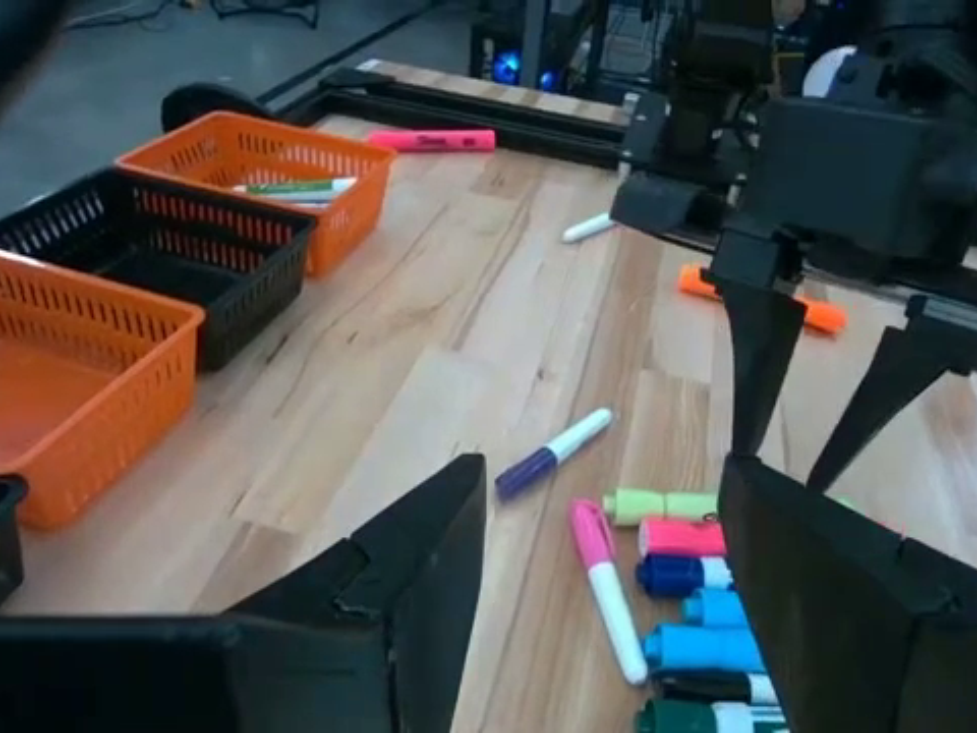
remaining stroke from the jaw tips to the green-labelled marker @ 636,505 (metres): 0.184
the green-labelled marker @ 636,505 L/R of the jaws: right
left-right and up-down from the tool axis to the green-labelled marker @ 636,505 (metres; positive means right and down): [0.032, 0.115]
